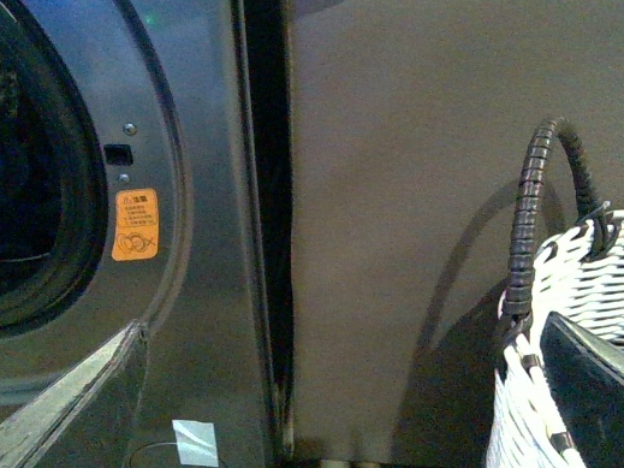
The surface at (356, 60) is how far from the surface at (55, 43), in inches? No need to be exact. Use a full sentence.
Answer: The distance separating the surface at (55, 43) and the surface at (356, 60) is roughly 7 inches.
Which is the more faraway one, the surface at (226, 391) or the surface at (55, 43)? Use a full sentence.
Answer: Comparing the surface at (226, 391) with the surface at (55, 43), the object at greater depth is the surface at (226, 391).
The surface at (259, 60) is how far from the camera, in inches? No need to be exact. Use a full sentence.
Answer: Looking through the camera, the surface at (259, 60) is about 12 inches away.
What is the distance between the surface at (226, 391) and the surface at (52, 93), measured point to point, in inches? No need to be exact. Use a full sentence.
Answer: The estimated distance from the surface at (52, 93) to the surface at (226, 391) is 11 inches.
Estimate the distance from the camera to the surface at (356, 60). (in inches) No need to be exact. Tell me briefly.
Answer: The camera depth at the surface at (356, 60) is 12 inches.
